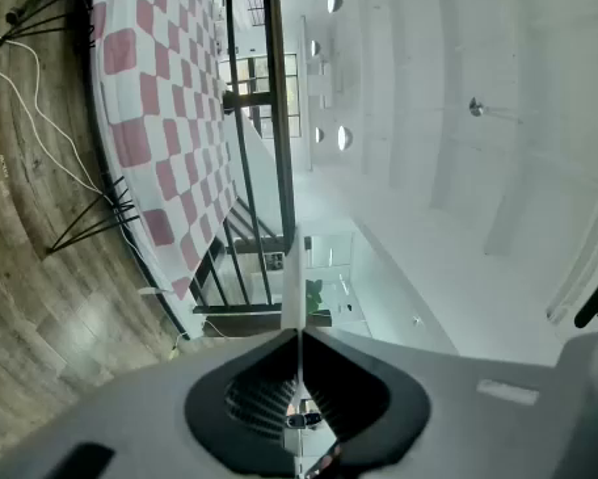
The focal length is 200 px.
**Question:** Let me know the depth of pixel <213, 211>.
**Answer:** 672 millimetres.

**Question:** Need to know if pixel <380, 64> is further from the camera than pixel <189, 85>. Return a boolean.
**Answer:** True

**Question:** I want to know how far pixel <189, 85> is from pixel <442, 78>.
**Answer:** 4139 millimetres.

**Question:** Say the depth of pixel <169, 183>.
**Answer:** 408 millimetres.

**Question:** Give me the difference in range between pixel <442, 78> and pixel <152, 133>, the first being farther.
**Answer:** 2087 millimetres.

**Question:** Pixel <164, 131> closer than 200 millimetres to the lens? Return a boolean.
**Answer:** False

